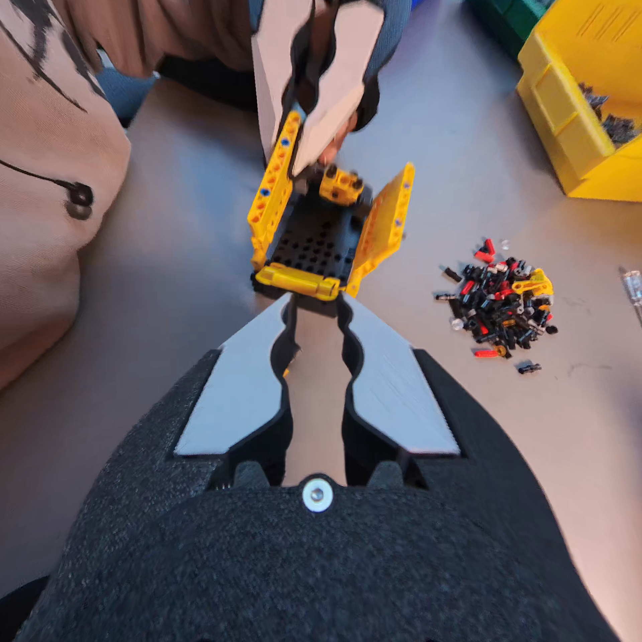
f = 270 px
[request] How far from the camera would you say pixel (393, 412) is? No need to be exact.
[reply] That's 7 centimeters.
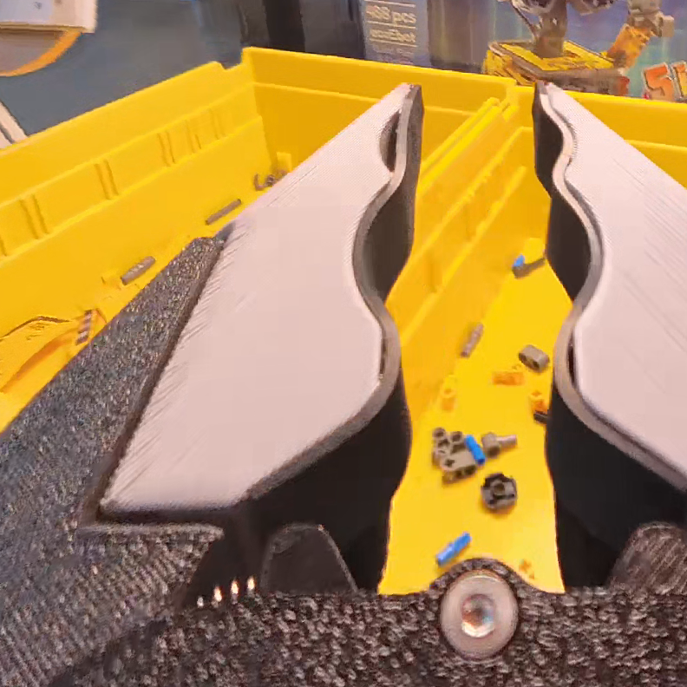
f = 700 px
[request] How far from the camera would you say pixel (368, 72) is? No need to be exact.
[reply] That's 45 centimeters.
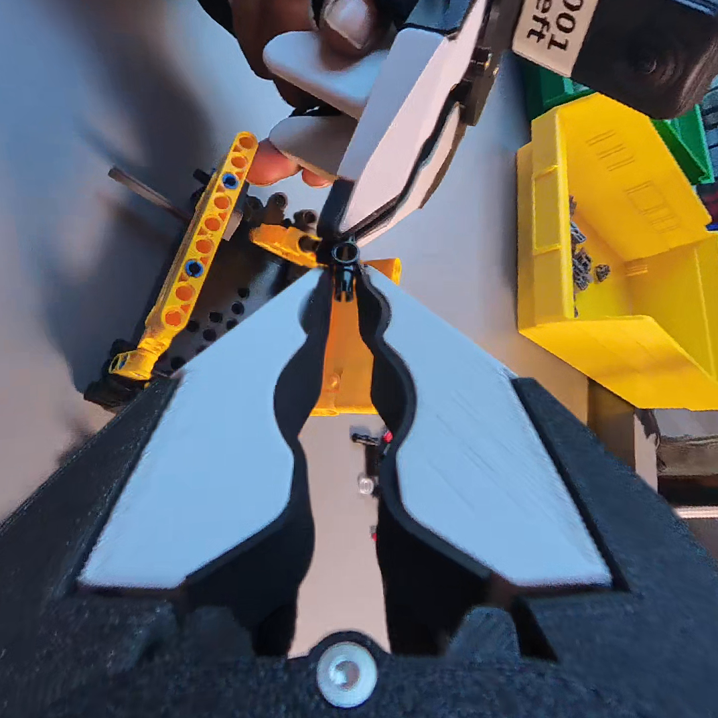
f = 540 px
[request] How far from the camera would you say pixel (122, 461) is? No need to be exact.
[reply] That's 8 centimeters.
